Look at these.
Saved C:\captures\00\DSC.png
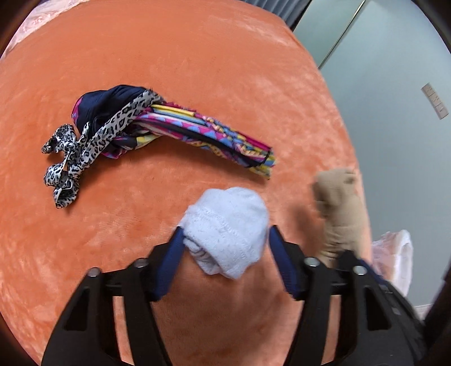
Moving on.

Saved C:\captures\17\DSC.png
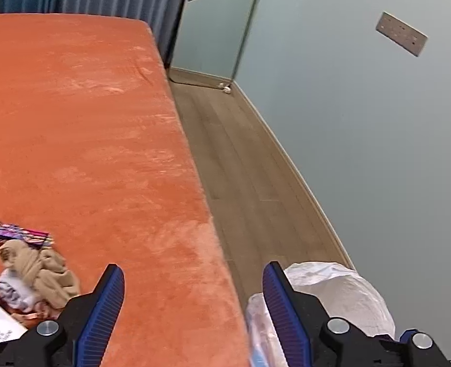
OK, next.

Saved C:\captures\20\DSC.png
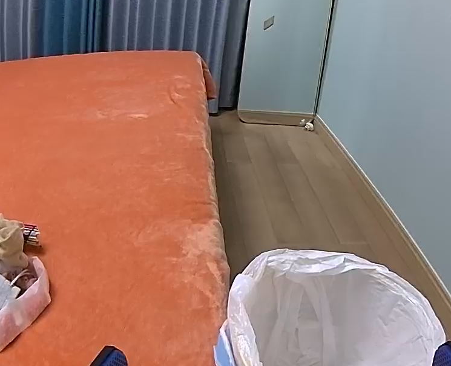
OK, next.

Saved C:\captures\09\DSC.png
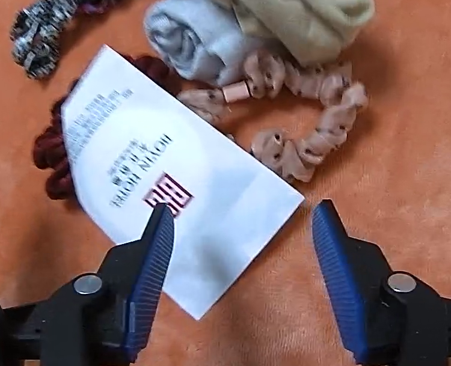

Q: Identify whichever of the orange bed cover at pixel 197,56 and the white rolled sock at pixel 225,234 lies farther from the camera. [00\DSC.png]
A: The orange bed cover
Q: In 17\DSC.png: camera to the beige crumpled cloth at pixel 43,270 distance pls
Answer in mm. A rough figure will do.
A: Roughly 281 millimetres
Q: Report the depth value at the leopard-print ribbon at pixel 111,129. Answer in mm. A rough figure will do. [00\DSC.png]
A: Roughly 108 millimetres
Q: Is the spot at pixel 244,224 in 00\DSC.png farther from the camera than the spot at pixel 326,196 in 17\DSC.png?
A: Nope
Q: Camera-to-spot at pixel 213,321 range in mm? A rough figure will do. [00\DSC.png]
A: Roughly 110 millimetres
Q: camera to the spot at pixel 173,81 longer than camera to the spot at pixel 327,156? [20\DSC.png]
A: Nope
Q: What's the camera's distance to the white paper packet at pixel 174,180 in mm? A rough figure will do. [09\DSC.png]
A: Roughly 150 millimetres
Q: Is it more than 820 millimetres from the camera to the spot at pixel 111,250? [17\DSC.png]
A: Nope
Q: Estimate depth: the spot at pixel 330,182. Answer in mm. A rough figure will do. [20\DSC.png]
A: Roughly 1741 millimetres
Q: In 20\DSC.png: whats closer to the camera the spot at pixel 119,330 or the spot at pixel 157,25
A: The spot at pixel 119,330
